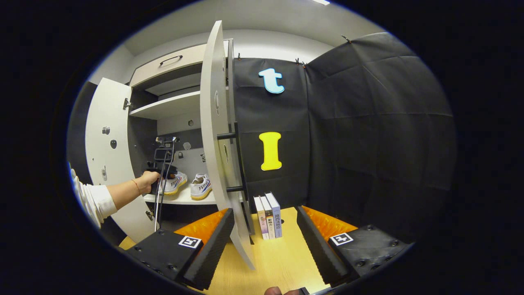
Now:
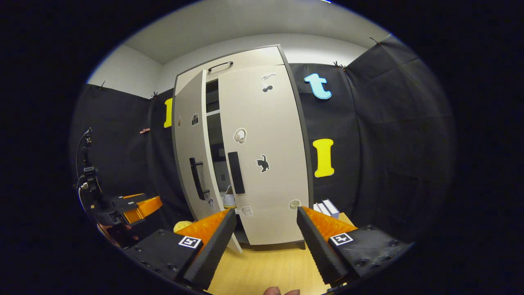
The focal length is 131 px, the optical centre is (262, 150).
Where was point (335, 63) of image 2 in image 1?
[297, 60]
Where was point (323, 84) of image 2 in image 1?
[277, 79]
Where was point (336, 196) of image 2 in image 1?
[285, 189]
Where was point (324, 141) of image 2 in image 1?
[271, 134]
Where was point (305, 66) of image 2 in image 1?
[264, 61]
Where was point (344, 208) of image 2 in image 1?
[296, 203]
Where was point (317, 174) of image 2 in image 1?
[263, 167]
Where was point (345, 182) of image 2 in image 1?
[294, 176]
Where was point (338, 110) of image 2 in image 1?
[289, 104]
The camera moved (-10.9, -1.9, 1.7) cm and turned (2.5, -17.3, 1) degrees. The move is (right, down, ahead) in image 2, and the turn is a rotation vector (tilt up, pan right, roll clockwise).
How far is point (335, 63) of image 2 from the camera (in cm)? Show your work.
Same point in image 1: (297, 60)
Lens distortion: too large to triangulate
Depth: about 85.1 cm
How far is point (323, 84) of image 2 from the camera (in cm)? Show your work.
Same point in image 1: (277, 79)
Lens distortion: too large to triangulate
Depth: about 86.5 cm
